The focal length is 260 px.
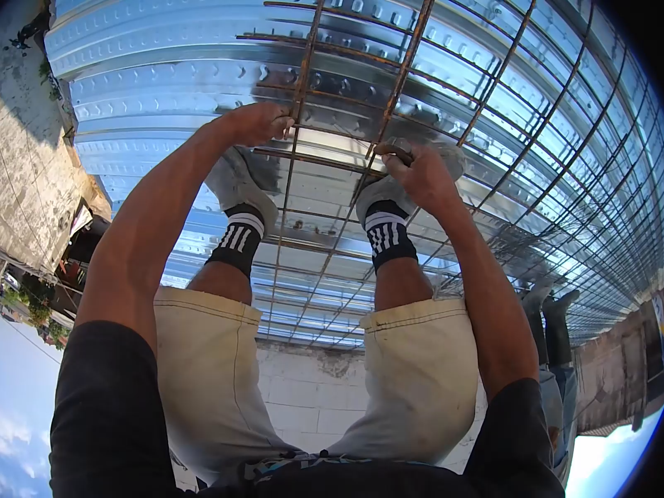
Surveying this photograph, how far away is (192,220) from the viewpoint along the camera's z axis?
67.0 centimetres

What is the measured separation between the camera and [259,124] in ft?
1.034

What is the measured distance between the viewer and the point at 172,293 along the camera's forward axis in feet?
0.852

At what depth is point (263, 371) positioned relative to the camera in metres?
1.639

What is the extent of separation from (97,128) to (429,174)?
2.354 feet

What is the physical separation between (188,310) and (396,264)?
0.324m

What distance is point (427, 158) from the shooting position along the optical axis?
30.0cm

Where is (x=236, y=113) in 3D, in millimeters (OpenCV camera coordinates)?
(-127, -191, 301)

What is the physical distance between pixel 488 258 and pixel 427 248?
510 mm

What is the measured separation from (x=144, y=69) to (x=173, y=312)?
482mm

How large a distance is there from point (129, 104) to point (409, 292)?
678mm

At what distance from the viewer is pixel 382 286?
1.323 feet

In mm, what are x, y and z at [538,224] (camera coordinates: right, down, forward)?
(828, -107, 762)

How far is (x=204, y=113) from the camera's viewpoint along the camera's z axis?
423mm

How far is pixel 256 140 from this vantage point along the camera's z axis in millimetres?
341

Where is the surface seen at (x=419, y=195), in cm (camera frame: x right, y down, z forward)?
(11.3, -6.8, 30.8)

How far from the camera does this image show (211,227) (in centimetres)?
67.7
